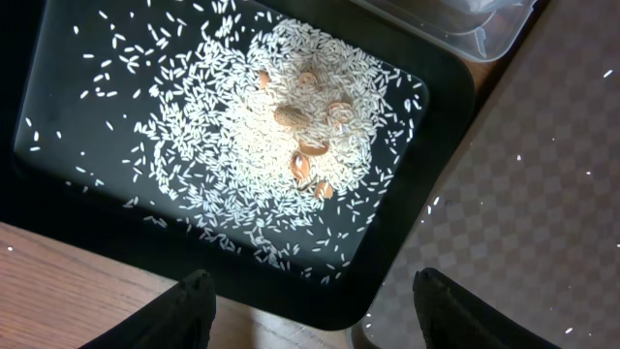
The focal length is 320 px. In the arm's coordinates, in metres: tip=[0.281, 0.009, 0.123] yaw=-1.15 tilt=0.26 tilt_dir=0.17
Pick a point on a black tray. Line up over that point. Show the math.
Black tray: at (42, 209)
Where the gripper would land: (298, 186)
Error right in the image ≈ -0.161 m
Error up in the image ≈ -0.010 m
Image right, in the arm's axes = (cos(yaw), sin(yaw)) = (cos(-1.15), sin(-1.15)) = (0.408, -0.913)
Image up, in the arm's axes = (-sin(yaw), cos(yaw)) = (0.913, 0.408)
Move = error right · image right + error up · image up = -0.161 · (0.408, -0.913) + (-0.010) · (0.913, 0.408) = (-0.075, 0.143) m
Goal = tip + move = (0.281, 0.009) + (-0.075, 0.143) = (0.206, 0.152) m
Distance to move = √((-0.075)² + 0.143²) = 0.161 m
Lined up before moving (within 0.02 m)? 0.161 ≥ 0.02, so no
